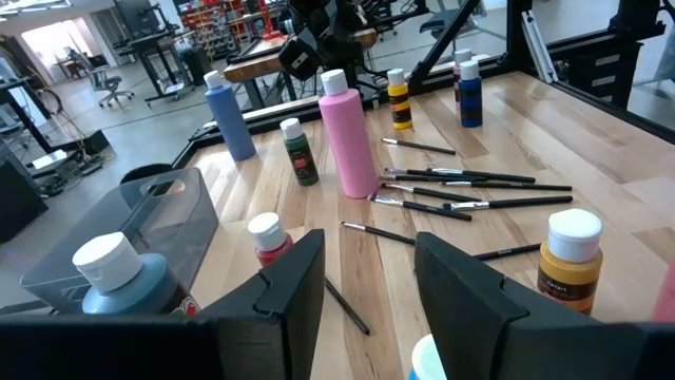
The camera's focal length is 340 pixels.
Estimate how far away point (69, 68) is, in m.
4.894
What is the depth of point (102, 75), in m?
5.092
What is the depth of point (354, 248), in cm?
37.8
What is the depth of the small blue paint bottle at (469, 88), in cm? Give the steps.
Real span ≈ 10.2 cm
Edge pixels: (469, 60), (471, 127)
Apparent span = √((471 - 469)² + (127 - 60)²) = 67 px
Depth = focal length × real span / apparent span = 340 × 10.2 / 67 = 51.8 cm
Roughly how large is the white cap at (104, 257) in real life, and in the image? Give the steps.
Real span ≈ 3.2 cm
Edge pixels: (91, 240), (124, 283)
Apparent span = √((124 - 91)² + (283 - 240)²) = 54 px
